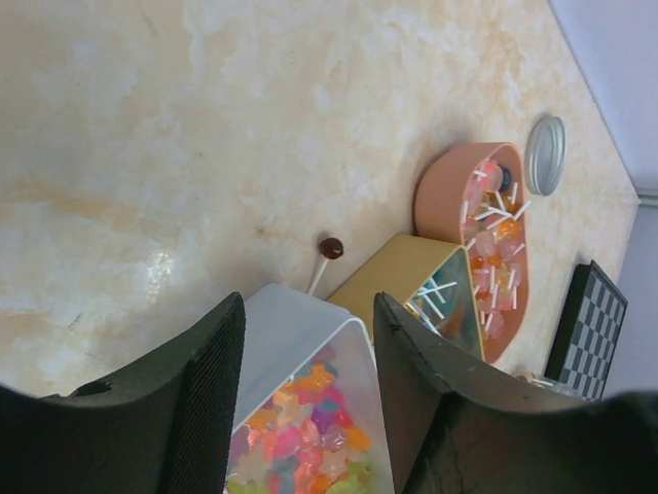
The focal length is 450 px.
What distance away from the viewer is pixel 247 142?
0.227 meters

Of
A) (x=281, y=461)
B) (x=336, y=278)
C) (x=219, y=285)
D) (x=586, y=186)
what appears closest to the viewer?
(x=219, y=285)

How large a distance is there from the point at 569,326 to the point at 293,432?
1.739ft

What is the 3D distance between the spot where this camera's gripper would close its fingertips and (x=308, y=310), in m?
0.073

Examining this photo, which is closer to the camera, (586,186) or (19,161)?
(19,161)

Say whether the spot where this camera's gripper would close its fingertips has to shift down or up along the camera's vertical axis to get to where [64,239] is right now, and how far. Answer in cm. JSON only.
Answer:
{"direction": "up", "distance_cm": 2.2}

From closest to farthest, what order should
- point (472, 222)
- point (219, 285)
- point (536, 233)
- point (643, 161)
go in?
point (219, 285) → point (472, 222) → point (536, 233) → point (643, 161)

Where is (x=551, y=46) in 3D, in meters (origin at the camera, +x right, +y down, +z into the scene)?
(0.232, -0.209, 0.470)

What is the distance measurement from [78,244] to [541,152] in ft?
1.544

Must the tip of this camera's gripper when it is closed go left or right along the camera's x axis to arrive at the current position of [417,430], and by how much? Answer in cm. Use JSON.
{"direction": "right", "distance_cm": 2.4}

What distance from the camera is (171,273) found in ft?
0.687

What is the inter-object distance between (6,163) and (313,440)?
0.729 ft

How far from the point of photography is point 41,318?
0.172m

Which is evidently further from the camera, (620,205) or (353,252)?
(620,205)

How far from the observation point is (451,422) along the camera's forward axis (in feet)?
0.221

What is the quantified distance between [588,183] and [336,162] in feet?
1.702

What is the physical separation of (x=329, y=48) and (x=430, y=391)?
22.6 centimetres

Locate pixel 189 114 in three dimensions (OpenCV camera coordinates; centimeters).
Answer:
(-6.5, -6.1, 20.2)

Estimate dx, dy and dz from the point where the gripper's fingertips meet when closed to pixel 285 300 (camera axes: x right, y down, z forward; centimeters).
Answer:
(-1.7, 0.9, 8.6)

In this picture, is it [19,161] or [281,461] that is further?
[281,461]

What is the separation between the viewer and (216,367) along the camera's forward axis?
98 mm

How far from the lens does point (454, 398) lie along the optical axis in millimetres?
67

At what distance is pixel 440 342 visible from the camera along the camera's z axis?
0.101m

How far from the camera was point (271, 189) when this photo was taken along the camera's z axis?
24.4 centimetres

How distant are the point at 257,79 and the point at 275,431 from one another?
19.3cm

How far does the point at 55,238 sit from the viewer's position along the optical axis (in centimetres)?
17.1

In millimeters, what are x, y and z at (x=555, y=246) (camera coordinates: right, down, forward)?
(294, -1, 587)
